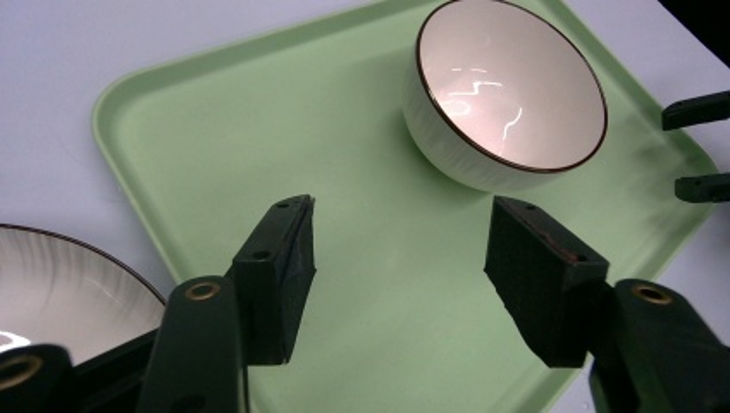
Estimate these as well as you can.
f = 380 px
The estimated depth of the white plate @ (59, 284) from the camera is 19.0 cm.
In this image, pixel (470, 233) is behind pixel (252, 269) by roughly 22.3 cm.
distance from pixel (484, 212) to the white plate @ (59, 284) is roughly 28.2 cm
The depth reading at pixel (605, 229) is 32.7 cm.
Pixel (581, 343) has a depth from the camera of 7.8 cm.
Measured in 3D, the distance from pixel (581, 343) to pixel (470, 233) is 22.1 cm.
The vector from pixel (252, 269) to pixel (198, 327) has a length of 1.5 cm.
